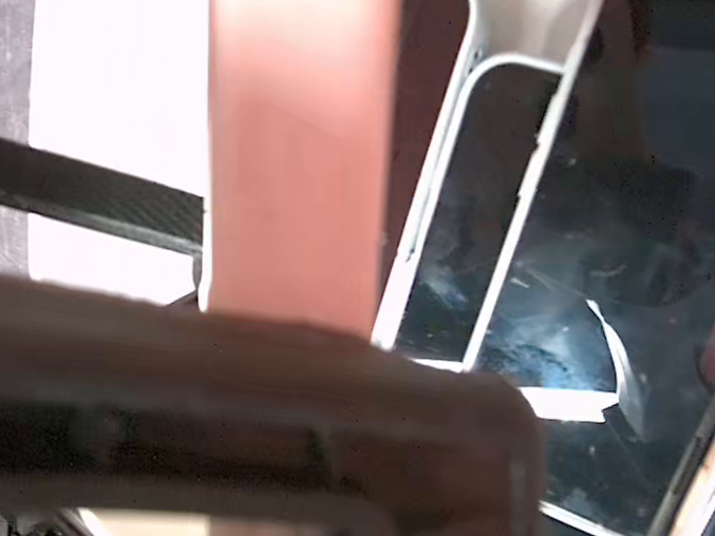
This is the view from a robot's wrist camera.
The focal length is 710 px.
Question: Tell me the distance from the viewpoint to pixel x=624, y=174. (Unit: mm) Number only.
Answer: 196

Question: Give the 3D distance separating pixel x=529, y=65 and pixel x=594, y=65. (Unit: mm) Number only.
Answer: 23

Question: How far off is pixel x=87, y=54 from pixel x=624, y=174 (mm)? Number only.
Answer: 216

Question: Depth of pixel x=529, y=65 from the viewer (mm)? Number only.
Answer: 213

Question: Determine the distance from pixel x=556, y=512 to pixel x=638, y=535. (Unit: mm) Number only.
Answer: 22

